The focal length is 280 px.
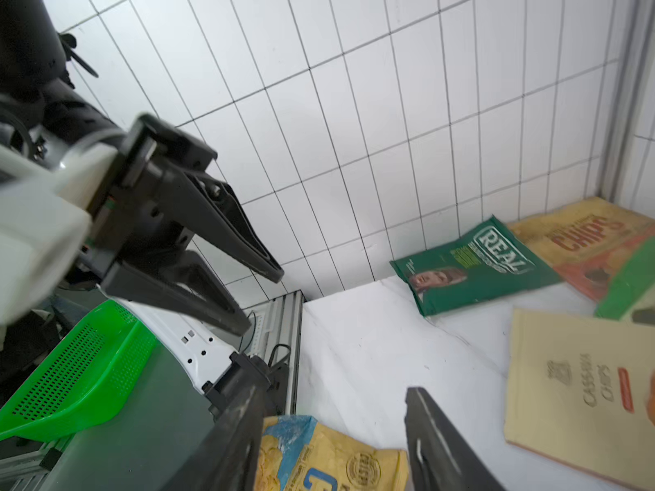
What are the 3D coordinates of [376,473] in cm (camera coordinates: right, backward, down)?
(6.2, -34.3, 26.6)

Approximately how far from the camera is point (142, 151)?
14.3 centimetres

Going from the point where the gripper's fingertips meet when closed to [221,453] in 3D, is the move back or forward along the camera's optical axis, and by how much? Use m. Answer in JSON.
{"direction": "back", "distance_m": 0.029}

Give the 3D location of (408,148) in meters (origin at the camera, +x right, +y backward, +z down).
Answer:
(0.165, -0.554, -0.184)

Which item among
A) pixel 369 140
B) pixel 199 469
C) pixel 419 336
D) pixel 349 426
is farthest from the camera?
pixel 369 140

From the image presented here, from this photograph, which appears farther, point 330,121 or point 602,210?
point 602,210

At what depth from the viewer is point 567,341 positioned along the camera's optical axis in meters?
0.39

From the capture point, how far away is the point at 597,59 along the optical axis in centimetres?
48.3

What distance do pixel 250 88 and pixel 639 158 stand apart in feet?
2.45

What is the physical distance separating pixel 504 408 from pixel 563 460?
0.230ft

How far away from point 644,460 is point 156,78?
829mm

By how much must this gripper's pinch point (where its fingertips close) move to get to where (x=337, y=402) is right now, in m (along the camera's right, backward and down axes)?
(0.015, -0.363, 0.193)

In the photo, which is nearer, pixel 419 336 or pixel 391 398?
pixel 391 398

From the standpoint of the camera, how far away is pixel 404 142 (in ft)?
1.80

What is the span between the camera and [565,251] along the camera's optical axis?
0.53 m

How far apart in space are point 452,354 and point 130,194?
0.48 m

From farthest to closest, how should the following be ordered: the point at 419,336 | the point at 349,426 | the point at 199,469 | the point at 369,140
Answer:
the point at 369,140, the point at 419,336, the point at 349,426, the point at 199,469

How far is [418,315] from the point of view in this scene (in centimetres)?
53.8

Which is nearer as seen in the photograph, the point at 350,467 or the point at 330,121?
the point at 350,467

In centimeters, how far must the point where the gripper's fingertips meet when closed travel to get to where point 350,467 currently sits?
34.0

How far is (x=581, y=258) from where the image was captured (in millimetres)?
498

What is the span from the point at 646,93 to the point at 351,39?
531 millimetres

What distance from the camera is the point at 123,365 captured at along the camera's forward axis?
624 mm

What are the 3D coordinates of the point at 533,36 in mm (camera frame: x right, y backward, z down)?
(355, -463, -335)

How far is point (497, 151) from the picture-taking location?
22.15 inches

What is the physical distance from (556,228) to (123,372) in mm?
991

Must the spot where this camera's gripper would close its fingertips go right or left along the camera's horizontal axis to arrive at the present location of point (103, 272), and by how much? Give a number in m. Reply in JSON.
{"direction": "left", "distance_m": 0.124}
